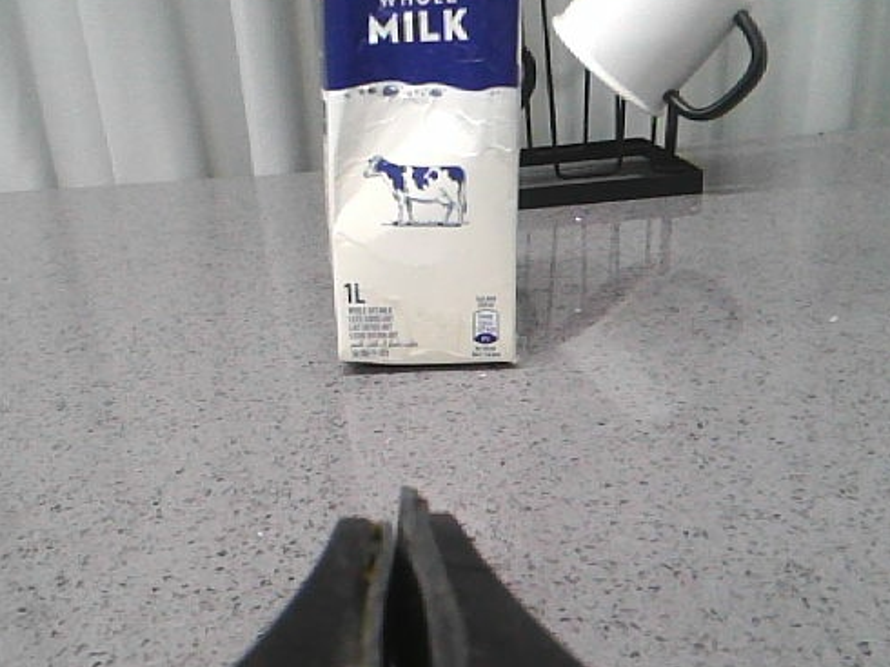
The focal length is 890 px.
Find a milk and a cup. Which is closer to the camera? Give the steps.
Milk: pixel (422, 99), depth: about 32.1 cm
Cup: pixel (640, 28), depth: about 51.8 cm
Depths: 32.1 < 51.8
Closer: milk
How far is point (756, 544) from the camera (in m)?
0.25
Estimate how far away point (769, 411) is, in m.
0.32
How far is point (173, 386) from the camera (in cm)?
37.6
